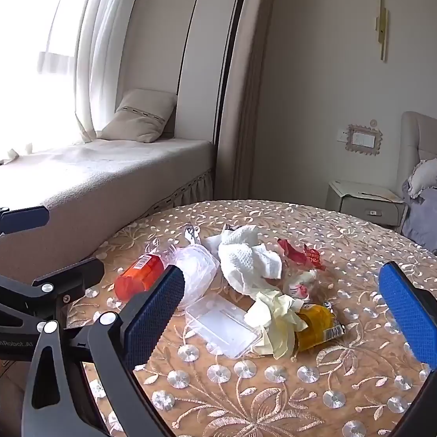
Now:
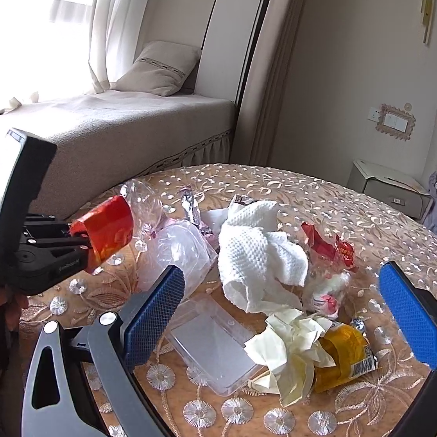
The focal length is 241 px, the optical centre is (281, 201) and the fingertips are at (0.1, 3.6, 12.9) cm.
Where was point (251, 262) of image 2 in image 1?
[243, 264]
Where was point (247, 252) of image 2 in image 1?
[239, 258]
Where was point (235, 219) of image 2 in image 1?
[227, 241]
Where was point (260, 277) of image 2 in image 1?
[250, 272]
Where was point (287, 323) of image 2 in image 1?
[269, 298]
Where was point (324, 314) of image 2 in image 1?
[298, 297]
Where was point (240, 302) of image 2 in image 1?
[238, 287]
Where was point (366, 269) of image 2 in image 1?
[334, 269]
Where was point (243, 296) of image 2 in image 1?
[240, 282]
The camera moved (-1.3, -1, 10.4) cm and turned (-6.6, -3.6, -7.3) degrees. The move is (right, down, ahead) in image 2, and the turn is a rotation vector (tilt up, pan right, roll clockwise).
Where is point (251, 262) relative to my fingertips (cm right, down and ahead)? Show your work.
In image 1: (243, 264)
Lens distortion: small
Corrected for the turn = (243, 264) rotated by (6.6, 3.6, 7.3) degrees = (253, 231)
Shift in y = 231 − 262 = -31 px
Pixels from centre = 231 − 201 = 30 px
Depth = (focal length × move down − pixels from centre × move ahead) / shift = (241 × (-1) − 30 × 10.4) / (-31) = (-241 − 312) / (-31) = -553 / (-31) = 17.8 cm
Right of the camera ≈ -2.3 cm
Down from the camera ≈ 4.7 cm
From the fingertips = (right, down, depth) − fingertips = (-2.3, 4.7, 17.8) − (0.1, 3.6, 12.9) = (-2.4, 1.1, 4.9) cm
Between the fingers? no
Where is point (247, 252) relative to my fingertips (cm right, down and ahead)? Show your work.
In image 1: (239, 258)
Lens distortion: too large to triangulate
Depth by eye ≈ 18.9 cm
Right of the camera ≈ -2.8 cm
Down from the camera ≈ 4.1 cm
From the fingertips = (right, down, depth) − fingertips = (-2.8, 4.1, 18.9) − (0.1, 3.6, 12.9) = (-2.9, 0.5, 6.0) cm
Between the fingers? no
